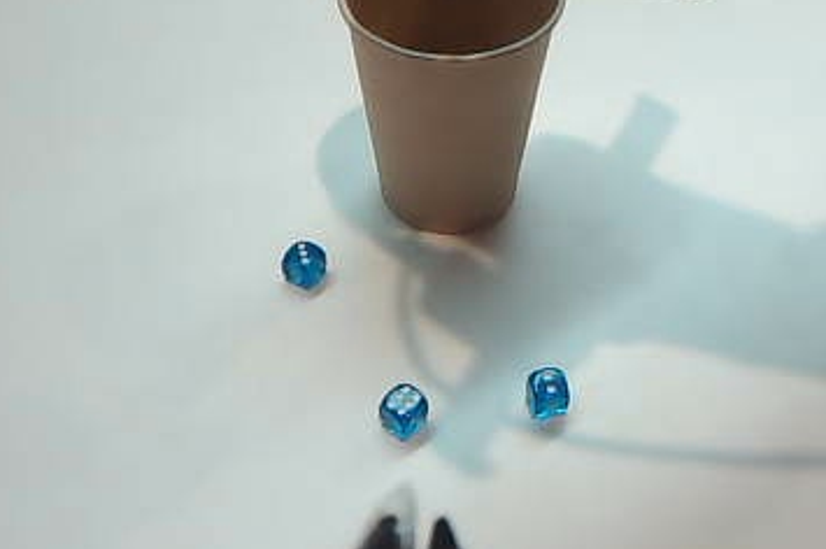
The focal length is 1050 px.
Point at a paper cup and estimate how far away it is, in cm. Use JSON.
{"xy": [450, 36], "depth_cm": 39.5}
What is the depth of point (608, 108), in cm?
44.4
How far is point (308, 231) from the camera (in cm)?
38.6
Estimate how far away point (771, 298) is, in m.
0.376
